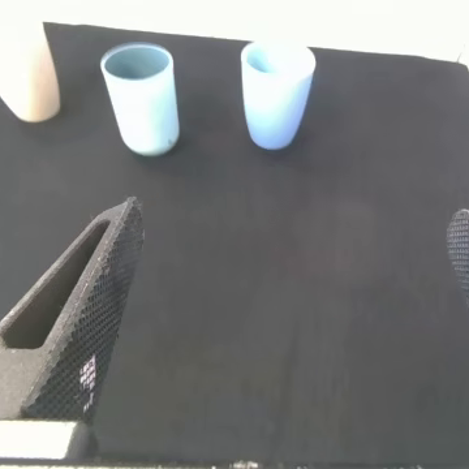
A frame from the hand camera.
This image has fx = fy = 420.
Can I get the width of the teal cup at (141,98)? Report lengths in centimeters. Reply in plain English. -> For the teal cup at (141,98), the width is 6.8 cm.
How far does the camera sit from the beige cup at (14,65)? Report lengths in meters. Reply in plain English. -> From the lens, the beige cup at (14,65) is about 0.449 m away.
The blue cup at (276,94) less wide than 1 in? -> No
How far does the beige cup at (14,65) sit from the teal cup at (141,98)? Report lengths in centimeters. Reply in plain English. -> The teal cup at (141,98) and the beige cup at (14,65) are 15.4 cm apart.
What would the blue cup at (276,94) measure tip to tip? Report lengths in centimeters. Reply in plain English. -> Physically, the blue cup at (276,94) is about 11.8 cm in length.
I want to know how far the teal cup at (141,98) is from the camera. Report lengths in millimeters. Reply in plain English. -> The distance from the camera to the teal cup at (141,98) is 422 mm.
